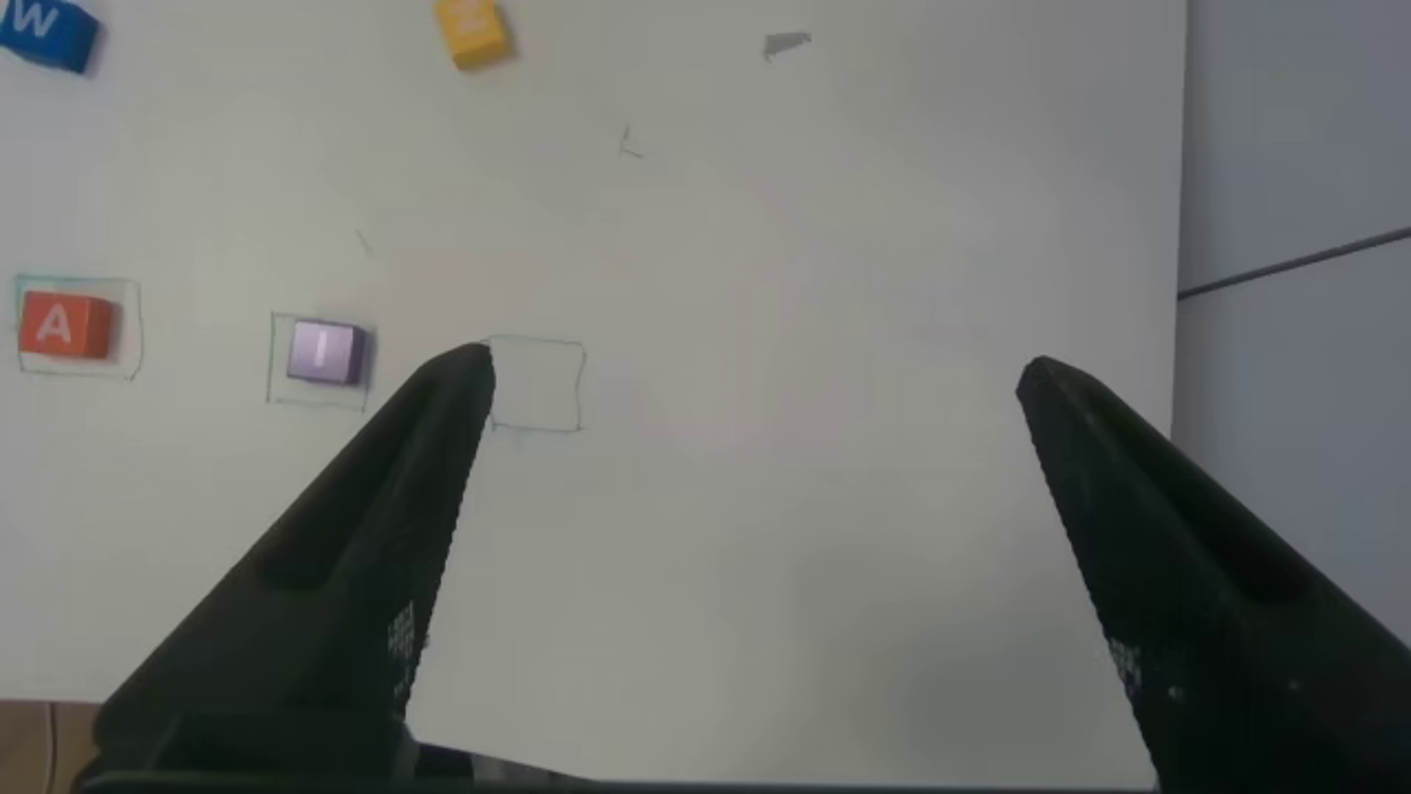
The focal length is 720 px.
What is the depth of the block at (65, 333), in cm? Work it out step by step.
Physical size ≈ 3.0 cm
Opposite edges: (64, 357), (69, 295)
Size in the image = √((69 − 64)² + (357 − 295)²) = 62 px
Depth = focal length × physical size ÷ size in the image = 720 × 3.0 ÷ 62 = 34.8 cm
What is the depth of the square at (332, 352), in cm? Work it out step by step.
Physical size ≈ 3.4 cm
Opposite edges: (292, 347), (362, 357)
Size in the image = √((362 − 292)² + (357 − 347)²) = 71 px
Depth = focal length × physical size ÷ size in the image = 720 × 3.4 ÷ 71 = 34.5 cm
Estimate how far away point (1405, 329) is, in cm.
30.9
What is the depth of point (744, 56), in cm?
39.3
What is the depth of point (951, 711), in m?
0.39
